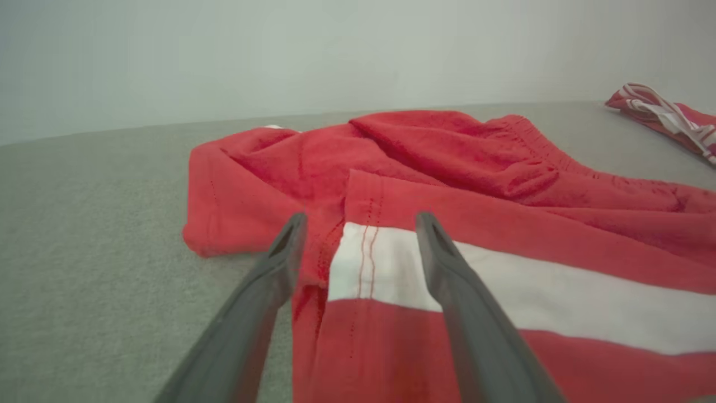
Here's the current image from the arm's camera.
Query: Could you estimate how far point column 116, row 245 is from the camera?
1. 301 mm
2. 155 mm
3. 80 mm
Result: 2. 155 mm
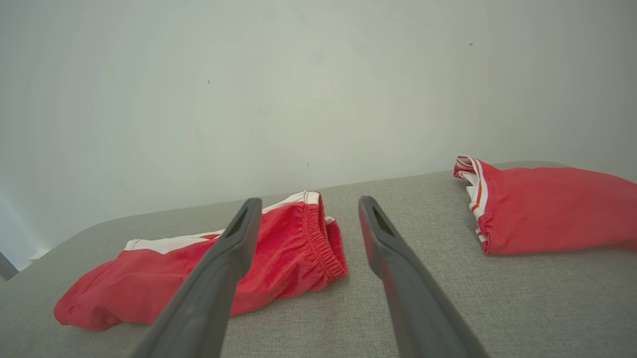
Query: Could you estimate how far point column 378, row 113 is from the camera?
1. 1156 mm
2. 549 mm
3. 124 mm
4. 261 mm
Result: 2. 549 mm
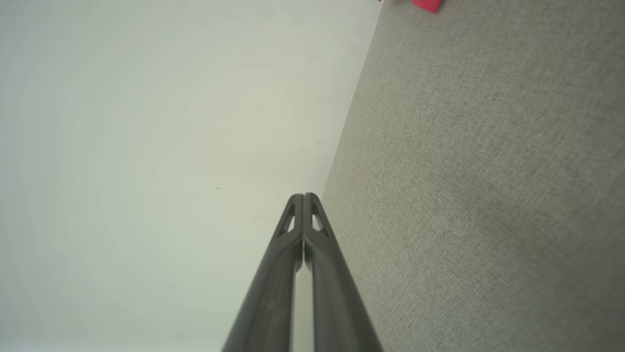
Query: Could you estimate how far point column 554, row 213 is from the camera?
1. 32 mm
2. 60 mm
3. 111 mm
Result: 3. 111 mm
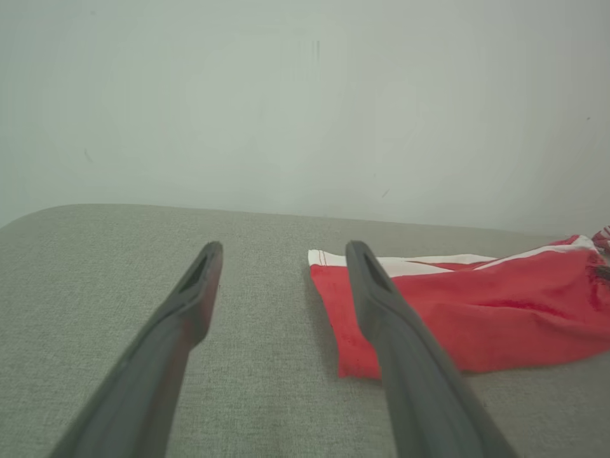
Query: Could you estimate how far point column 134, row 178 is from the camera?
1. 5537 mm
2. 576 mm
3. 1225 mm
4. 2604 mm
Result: 2. 576 mm
